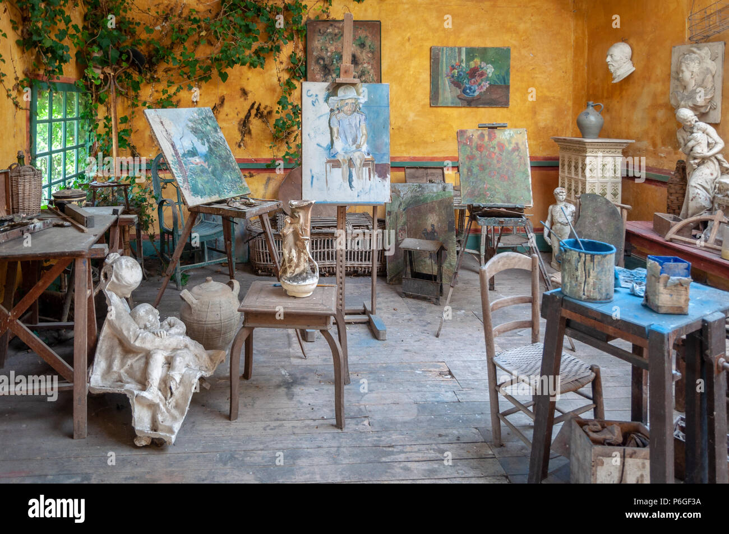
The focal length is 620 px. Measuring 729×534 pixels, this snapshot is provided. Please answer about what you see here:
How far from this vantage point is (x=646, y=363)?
2.30m

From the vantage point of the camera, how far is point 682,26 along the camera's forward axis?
5.57 meters

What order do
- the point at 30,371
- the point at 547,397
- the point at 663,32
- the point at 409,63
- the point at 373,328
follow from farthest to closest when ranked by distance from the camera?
the point at 409,63 > the point at 663,32 > the point at 373,328 > the point at 30,371 > the point at 547,397

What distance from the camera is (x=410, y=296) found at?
584 cm

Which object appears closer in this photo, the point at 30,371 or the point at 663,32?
the point at 30,371

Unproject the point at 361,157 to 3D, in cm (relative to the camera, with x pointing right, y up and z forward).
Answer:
(-2, 81, 463)

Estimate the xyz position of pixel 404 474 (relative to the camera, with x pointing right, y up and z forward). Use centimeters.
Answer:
(19, -97, 292)

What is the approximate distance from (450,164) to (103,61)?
12.7 feet

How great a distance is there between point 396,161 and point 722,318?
16.9 feet

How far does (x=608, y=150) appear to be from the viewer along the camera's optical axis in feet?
20.8

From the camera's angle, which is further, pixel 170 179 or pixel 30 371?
pixel 170 179

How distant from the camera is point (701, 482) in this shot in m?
2.47

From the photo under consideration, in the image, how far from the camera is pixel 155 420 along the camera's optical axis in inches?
123

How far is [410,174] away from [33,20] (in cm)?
396

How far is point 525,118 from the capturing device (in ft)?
24.1

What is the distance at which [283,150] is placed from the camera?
279 inches

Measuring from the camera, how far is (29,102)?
474 cm

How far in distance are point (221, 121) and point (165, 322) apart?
13.1 feet

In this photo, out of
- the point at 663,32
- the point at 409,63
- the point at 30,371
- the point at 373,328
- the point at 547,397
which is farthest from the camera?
the point at 409,63

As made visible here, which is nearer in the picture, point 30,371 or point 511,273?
point 30,371

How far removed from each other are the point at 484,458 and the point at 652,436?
0.97 meters

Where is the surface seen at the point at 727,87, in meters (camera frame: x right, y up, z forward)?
(2.94, 1.46, 5.06)

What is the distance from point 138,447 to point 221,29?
4.89 meters
